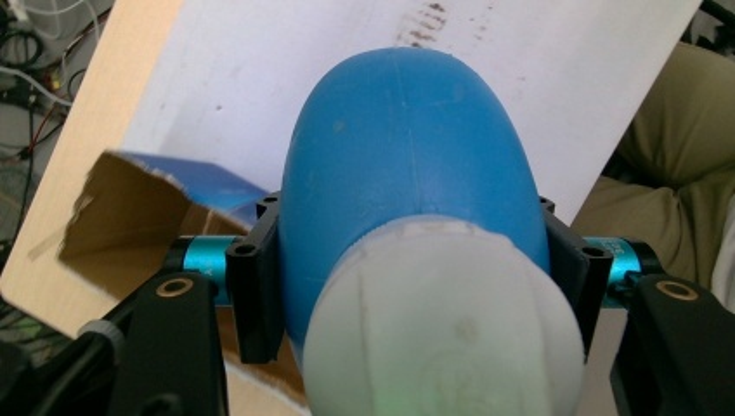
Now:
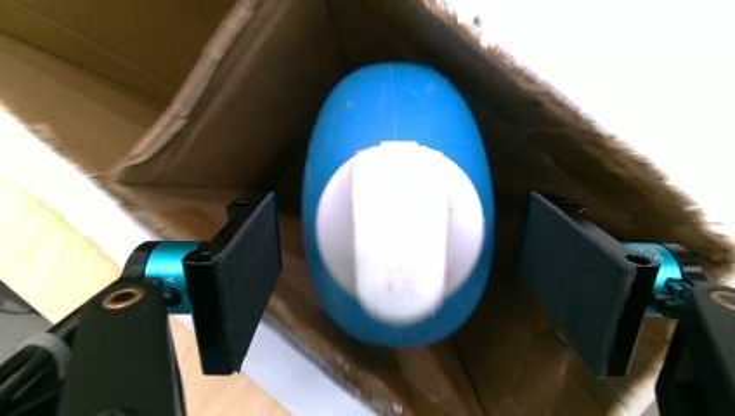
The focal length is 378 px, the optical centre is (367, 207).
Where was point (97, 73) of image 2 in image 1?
[133, 243]
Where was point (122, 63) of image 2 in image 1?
[143, 231]
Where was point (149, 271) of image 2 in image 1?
on the gripper
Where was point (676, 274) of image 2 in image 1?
on the gripper
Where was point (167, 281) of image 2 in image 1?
on the gripper
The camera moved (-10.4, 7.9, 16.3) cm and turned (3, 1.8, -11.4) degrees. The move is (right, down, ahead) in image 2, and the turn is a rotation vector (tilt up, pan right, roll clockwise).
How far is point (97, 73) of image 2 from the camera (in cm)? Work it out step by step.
Match in image 1: (133, 243)
Lens distortion: small
With the camera's turn undone = (133, 243) rotated by (-3, -1.8, 11.4) degrees = (111, 214)
Shift in y = 214 − 73 = 141 px
Pixels from centre = 214 − 207 = 7 px
Depth = (focal length × move down − pixels from centre × move ahead) ÷ shift = (378 × 7.9 − 7 × 16.3) ÷ 141 = (2986.2 − 114.1) ÷ 141 = 2872.1 ÷ 141 = 20.4 cm
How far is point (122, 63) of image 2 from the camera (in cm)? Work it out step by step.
Match in image 1: (143, 231)
Lens distortion: small
With the camera's turn undone = (143, 231) rotated by (-3, -1.8, 11.4) degrees = (124, 204)
Shift in y = 204 − 63 = 141 px
Pixels from centre = 204 − 207 = -3 px
Depth = (focal length × move down − pixels from centre × move ahead) ÷ shift = (378 × 7.9 − (-3) × 16.3) ÷ 141 = (2986.2 − (-48.9)) ÷ 141 = 3035.1 ÷ 141 = 21.5 cm
